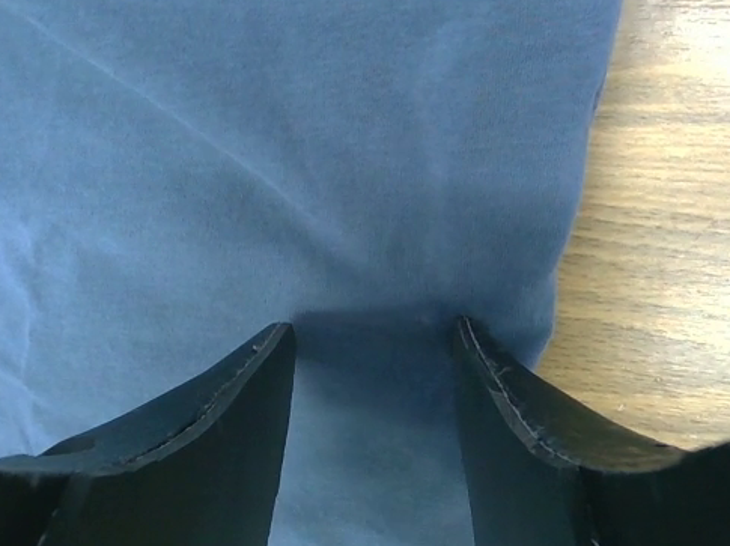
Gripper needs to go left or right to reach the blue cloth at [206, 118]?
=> Left.
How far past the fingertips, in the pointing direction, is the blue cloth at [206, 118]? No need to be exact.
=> 0.04m.
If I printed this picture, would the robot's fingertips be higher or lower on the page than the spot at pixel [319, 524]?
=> Higher.
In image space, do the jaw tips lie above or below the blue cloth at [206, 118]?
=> Below.
